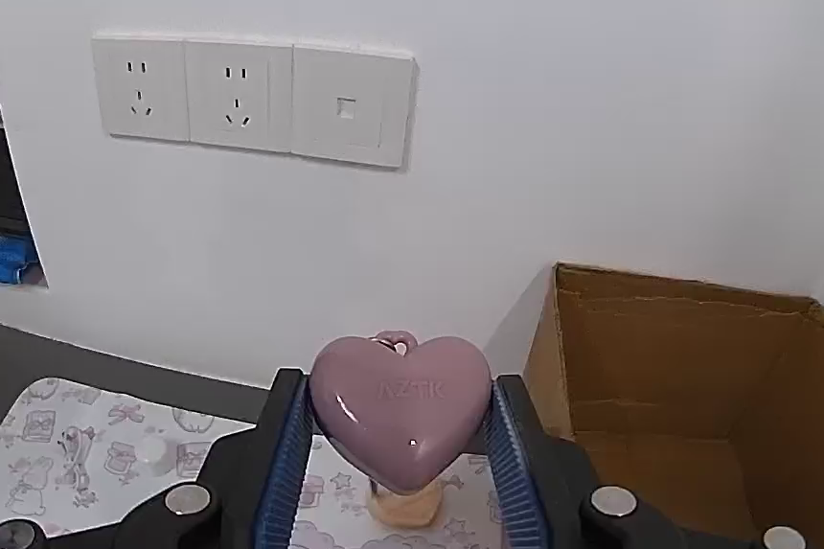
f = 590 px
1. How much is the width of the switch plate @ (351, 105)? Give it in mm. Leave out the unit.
84
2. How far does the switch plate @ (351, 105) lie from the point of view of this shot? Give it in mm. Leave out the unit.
410
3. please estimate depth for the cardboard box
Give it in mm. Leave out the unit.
528
